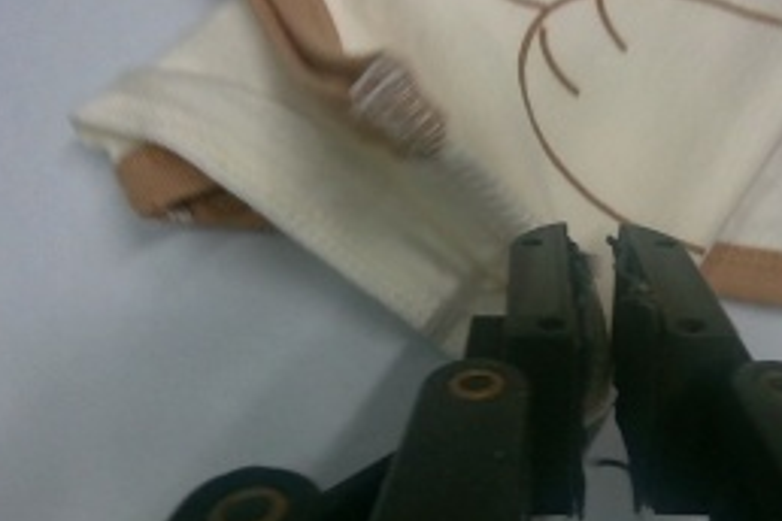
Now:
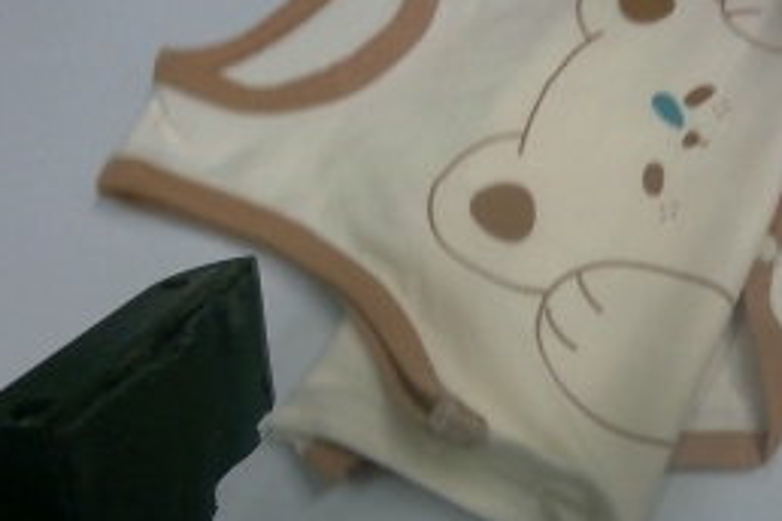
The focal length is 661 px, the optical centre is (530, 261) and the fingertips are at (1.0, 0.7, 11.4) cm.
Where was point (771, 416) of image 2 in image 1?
out of view
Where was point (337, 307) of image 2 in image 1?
out of view
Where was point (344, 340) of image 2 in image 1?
[222, 18]
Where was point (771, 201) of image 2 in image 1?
out of view
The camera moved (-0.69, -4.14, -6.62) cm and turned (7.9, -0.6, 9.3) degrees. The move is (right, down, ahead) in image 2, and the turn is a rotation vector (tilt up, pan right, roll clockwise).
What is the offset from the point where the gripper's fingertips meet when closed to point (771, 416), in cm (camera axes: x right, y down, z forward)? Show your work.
Same point in image 1: out of view, so can't triangulate
Depth ≈ 18.5 cm
Right of the camera = (x − centre x) × depth / focal length = (771 − 530) × 18.5 / 661 = 6.7 cm
Down from the camera = (y − centre y) × depth / focal length = (416 − 261) × 18.5 / 661 = 4.3 cm
Offset = (right, down, depth) − fingertips = (6.7, 4.3, 18.5) − (1.0, 0.7, 11.4) = (5.7, 3.6, 7.1) cm
Between the fingers? no
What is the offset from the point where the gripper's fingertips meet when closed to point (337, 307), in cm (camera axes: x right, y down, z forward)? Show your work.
Same point in image 1: out of view, so can't triangulate
Depth ≈ 19.7 cm
Right of the camera = (x − centre x) × depth / focal length = (337 − 530) × 19.7 / 661 = -5.8 cm
Down from the camera = (y − centre y) × depth / focal length = (307 − 261) × 19.7 / 661 = 1.4 cm
Offset = (right, down, depth) − fingertips = (-5.8, 1.4, 19.7) − (1.0, 0.7, 11.4) = (-6.8, 0.7, 8.3) cm
Between the fingers? no
